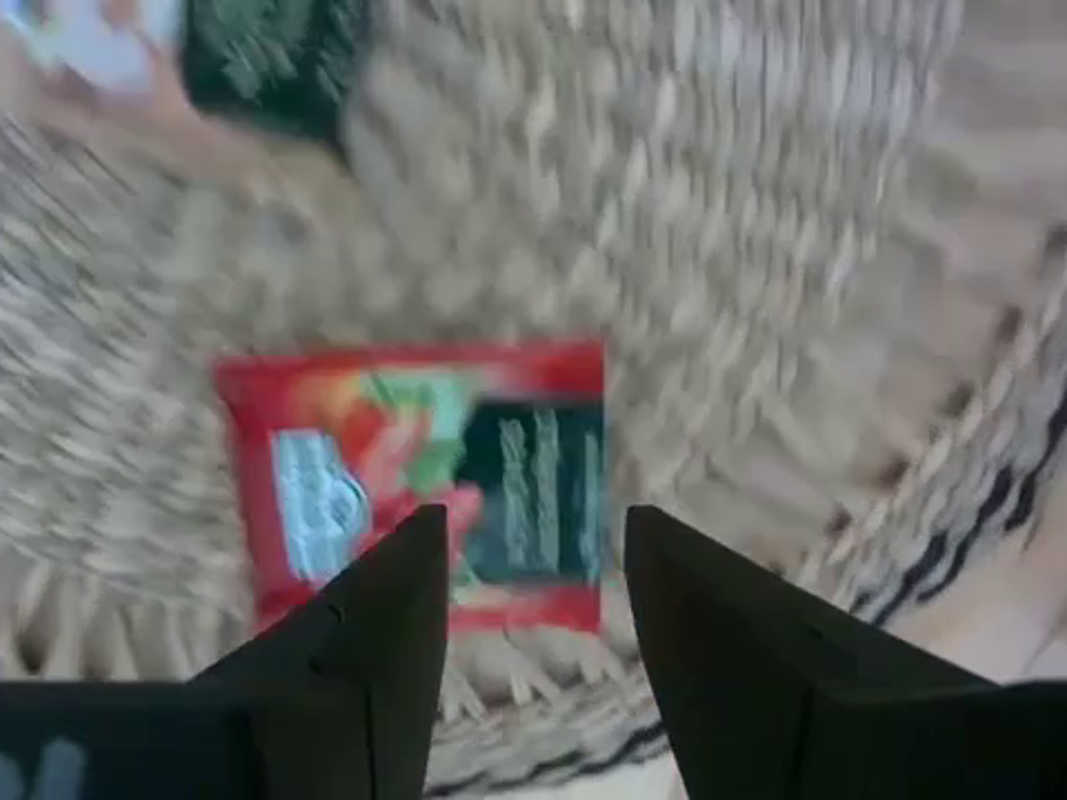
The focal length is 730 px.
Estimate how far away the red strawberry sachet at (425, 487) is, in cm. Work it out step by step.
Actual size ≈ 7.5 cm
Edge pixels: (240, 490), (602, 485)
Apparent size = √((602 - 240)² + (490 - 485)²) = 362 px
Depth = focal length · actual size / apparent size = 730 · 7.5 / 362 = 15.1 cm
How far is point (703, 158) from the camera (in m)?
0.133
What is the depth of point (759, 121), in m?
0.131
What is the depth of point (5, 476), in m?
0.155
